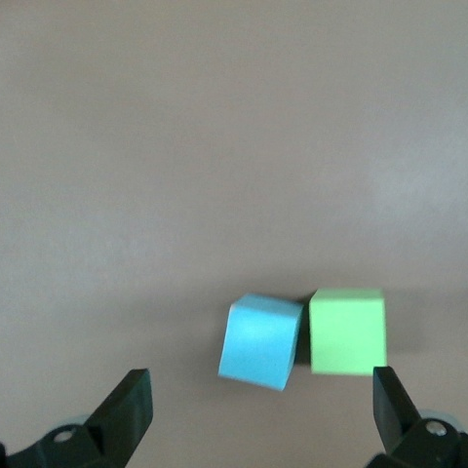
Is the light blue cube at pixel (x=262, y=324) over 1 inch wide? True or false?
true
Does the green block at pixel (x=347, y=317) appear to the left or to the right of the light blue cube at pixel (x=262, y=324) in the frame?
right
